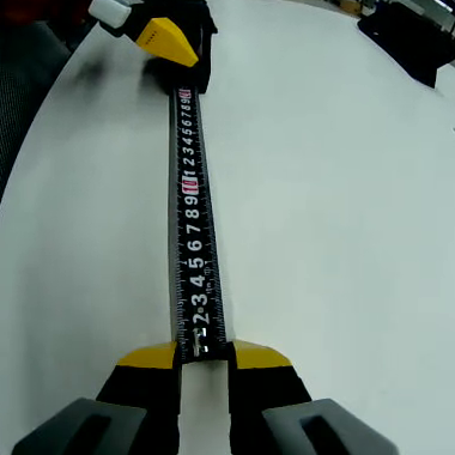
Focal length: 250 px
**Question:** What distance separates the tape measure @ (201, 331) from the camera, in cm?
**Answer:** approx. 11.7 centimetres

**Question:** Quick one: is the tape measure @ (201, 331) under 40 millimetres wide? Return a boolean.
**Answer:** true

